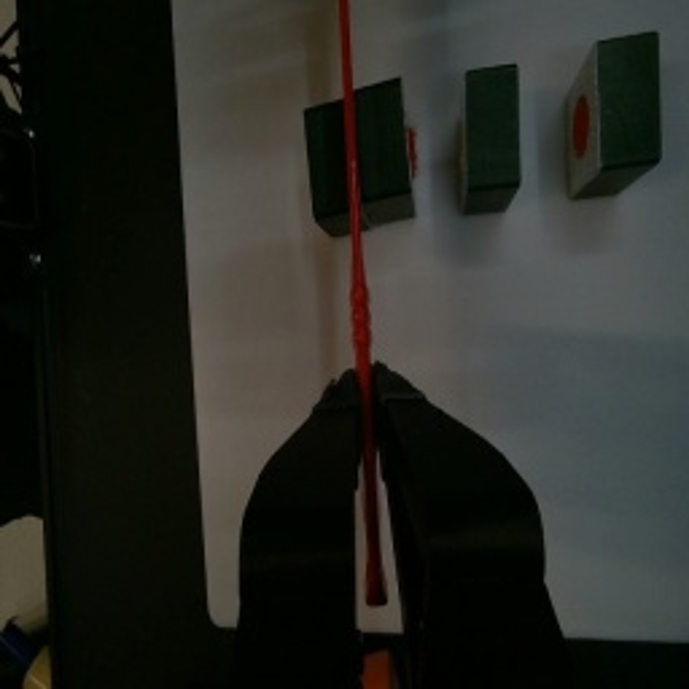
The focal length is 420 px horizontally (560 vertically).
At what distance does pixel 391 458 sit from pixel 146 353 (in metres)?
0.18

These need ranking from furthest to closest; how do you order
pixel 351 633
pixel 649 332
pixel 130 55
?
pixel 130 55, pixel 649 332, pixel 351 633

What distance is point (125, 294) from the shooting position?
23.1cm

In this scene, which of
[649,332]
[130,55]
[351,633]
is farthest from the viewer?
[130,55]

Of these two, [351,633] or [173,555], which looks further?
[173,555]

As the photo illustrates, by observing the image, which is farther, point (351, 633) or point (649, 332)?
point (649, 332)

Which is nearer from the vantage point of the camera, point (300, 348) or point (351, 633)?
point (351, 633)

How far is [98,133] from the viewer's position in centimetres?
23.1

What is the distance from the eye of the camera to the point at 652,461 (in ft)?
0.60

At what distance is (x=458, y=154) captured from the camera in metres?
0.20

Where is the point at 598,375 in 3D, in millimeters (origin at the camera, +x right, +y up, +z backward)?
(113, -10, -187)

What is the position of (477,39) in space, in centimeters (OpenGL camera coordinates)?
(6.0, 10.5, -19.1)

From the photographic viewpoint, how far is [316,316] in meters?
0.21

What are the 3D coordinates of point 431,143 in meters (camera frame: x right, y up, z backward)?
(0.040, 0.071, -0.197)

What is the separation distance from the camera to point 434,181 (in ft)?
0.65

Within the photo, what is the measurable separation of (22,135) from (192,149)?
0.11m

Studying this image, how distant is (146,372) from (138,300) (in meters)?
0.03

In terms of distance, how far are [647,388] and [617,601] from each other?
74mm

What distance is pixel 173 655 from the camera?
23.4cm

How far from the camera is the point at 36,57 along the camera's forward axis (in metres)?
0.24

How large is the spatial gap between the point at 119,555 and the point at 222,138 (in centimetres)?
18.4

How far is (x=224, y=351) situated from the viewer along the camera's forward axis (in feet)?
0.72

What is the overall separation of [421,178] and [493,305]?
0.06 m
